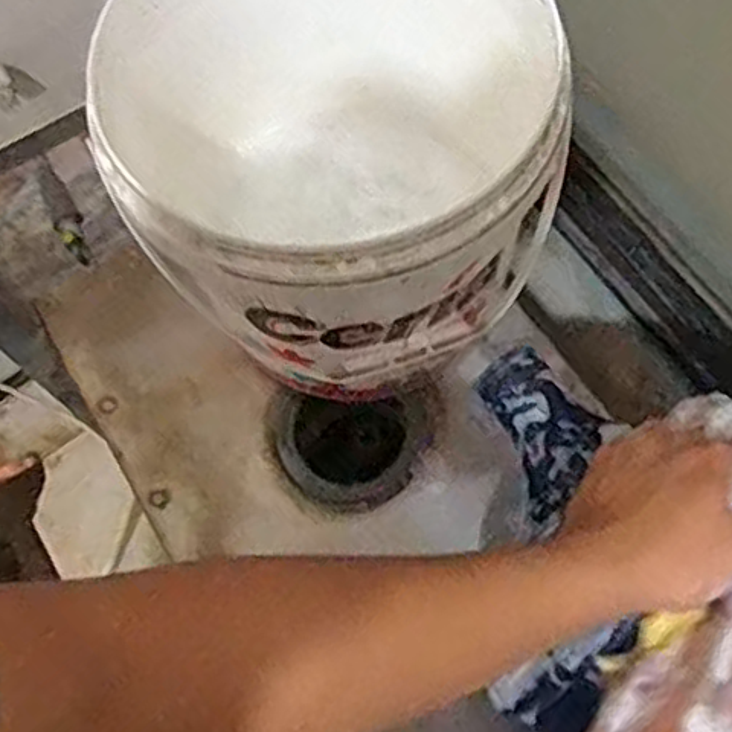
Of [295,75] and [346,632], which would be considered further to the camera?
[295,75]

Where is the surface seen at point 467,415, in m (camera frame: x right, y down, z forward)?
(0.086, 0.039, 0.769)

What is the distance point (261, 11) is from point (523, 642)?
504 millimetres

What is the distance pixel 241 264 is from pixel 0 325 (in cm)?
34.5

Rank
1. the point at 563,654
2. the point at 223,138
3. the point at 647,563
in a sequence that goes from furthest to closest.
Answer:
the point at 223,138, the point at 563,654, the point at 647,563

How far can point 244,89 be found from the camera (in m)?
0.73

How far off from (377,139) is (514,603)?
1.648 ft

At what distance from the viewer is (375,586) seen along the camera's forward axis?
0.41 meters

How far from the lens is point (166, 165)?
0.76 meters

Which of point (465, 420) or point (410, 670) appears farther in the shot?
point (465, 420)

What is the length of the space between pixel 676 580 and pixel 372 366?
0.29 metres

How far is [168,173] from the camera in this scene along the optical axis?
765mm

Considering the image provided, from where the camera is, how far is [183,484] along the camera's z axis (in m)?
0.78

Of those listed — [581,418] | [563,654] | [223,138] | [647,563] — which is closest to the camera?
[647,563]

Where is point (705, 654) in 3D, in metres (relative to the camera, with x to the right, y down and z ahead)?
(0.163, 0.137, 0.449)

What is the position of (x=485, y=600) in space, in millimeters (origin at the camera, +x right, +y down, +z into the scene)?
(54, 103, 419)

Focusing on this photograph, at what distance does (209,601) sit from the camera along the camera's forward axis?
38.7 cm

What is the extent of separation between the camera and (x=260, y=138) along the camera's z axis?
776 millimetres

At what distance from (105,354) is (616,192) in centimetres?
48.6

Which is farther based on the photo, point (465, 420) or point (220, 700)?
point (465, 420)

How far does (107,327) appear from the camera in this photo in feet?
2.68

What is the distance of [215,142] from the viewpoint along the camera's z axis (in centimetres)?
76.1

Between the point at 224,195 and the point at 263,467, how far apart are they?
24.0 cm
